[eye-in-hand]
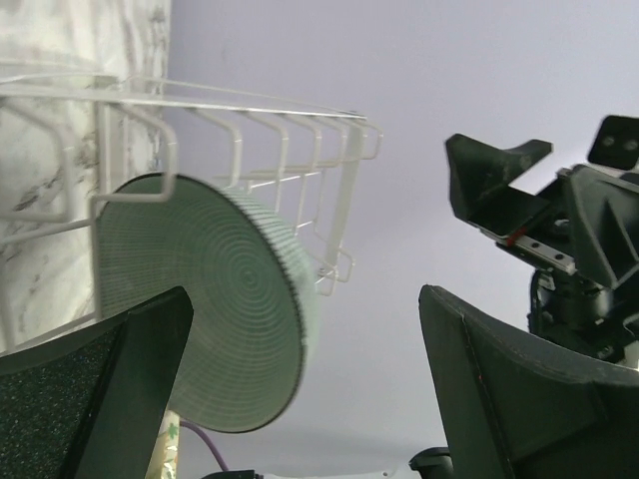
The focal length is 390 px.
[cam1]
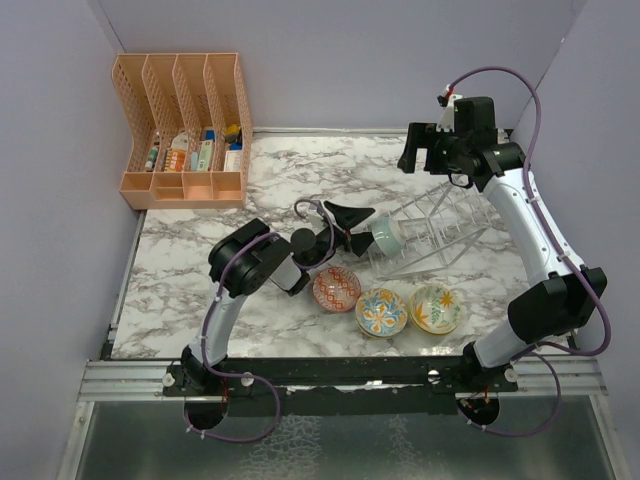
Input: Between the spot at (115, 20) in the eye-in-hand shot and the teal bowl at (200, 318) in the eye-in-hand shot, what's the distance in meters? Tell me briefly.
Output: 0.254 meters or so.
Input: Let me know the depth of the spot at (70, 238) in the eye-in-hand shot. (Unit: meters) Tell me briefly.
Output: 0.240 meters from the camera.
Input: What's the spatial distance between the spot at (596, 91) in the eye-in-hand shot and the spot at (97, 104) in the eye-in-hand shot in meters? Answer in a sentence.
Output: It comes to 0.803 meters.
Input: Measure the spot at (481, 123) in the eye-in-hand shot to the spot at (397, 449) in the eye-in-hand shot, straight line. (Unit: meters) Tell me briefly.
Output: Best guess: 0.673 meters.
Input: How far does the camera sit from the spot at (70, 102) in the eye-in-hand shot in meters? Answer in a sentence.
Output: The spot at (70, 102) in the eye-in-hand shot sits about 0.220 meters away.
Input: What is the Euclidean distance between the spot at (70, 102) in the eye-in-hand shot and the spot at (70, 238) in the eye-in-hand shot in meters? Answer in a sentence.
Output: That's roughly 0.080 meters.
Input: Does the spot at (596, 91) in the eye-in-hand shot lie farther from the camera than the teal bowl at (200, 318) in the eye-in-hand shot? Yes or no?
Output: yes
